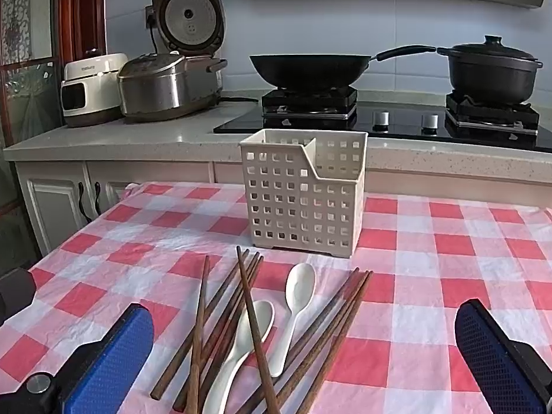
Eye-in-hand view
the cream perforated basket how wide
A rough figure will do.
0.15 meters
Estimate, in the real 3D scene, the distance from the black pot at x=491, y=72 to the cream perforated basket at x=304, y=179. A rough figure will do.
0.55 meters
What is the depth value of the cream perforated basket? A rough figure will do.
0.43 meters
